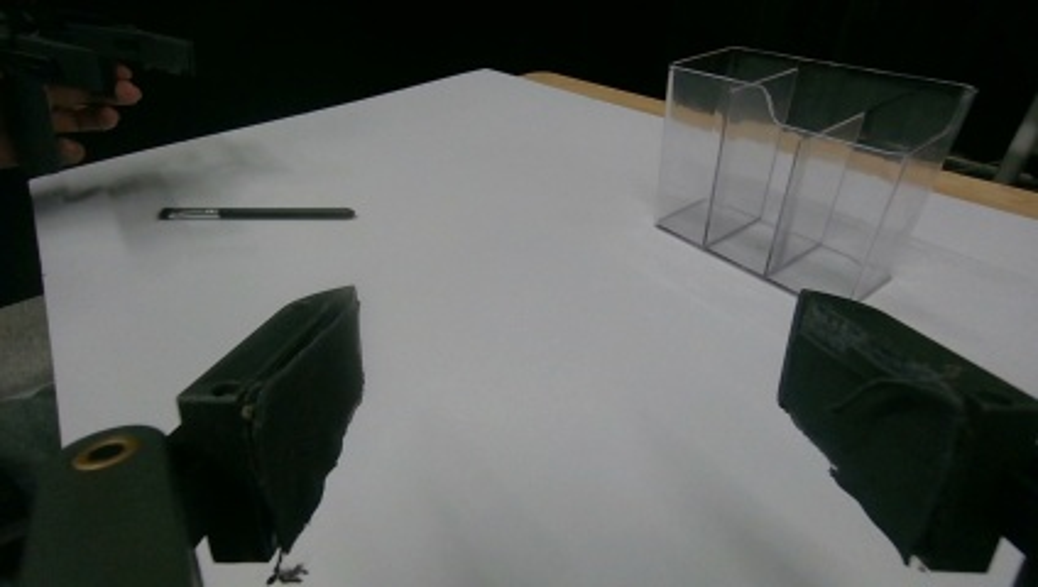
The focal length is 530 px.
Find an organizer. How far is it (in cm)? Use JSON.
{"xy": [809, 140], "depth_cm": 24.4}
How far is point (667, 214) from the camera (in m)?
0.336
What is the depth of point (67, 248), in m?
0.371
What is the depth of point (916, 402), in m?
0.061
